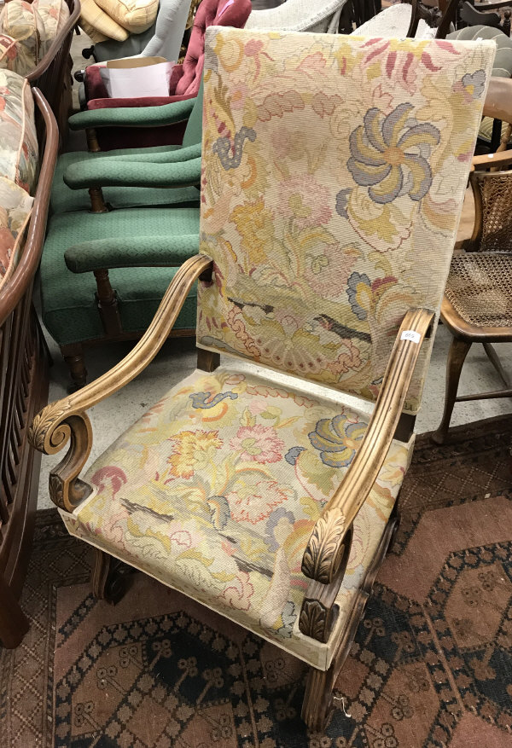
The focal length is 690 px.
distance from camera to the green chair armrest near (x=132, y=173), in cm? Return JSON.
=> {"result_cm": 191.7}
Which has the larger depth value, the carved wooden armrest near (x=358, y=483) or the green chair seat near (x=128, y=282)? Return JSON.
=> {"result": "green chair seat"}
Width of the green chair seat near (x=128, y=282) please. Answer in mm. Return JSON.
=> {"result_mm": 495}
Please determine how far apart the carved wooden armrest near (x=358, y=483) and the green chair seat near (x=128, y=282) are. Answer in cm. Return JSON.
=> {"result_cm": 104.6}
